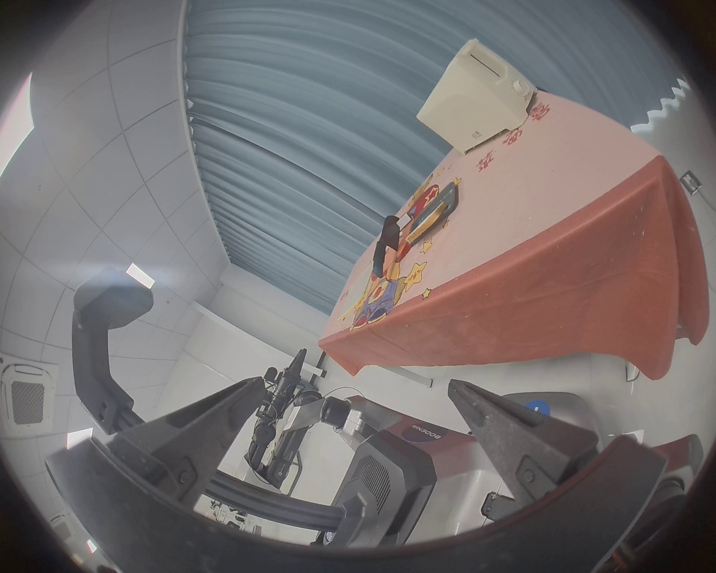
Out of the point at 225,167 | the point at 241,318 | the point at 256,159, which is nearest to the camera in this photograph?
the point at 256,159

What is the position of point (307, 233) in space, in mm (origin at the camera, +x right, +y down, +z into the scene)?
(-555, -577, 2059)

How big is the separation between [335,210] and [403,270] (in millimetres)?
1379

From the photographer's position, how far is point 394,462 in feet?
0.646

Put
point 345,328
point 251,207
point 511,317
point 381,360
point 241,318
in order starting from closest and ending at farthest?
point 511,317 → point 345,328 → point 381,360 → point 251,207 → point 241,318

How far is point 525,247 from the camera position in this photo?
15.3 cm

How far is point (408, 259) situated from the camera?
1.428ft

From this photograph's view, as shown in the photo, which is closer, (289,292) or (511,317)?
(511,317)

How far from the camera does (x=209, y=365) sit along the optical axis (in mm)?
3250

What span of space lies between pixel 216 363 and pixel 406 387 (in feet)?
12.868

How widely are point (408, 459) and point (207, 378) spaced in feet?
15.342

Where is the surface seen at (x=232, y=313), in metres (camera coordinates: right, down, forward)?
(-2.662, 0.574, 3.646)

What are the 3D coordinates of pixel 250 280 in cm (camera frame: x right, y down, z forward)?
(-234.8, -11.6, 389.1)

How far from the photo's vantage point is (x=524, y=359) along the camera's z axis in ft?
0.877

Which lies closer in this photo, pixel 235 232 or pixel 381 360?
pixel 381 360

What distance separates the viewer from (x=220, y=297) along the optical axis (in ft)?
12.013

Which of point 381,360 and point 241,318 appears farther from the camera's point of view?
point 241,318

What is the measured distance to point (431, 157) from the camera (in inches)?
38.77

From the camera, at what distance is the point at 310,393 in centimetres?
49.2

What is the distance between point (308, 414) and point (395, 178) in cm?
138.5

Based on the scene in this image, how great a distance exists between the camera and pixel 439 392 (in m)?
1.049

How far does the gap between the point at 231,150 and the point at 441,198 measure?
1.931 metres

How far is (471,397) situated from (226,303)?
461.6cm
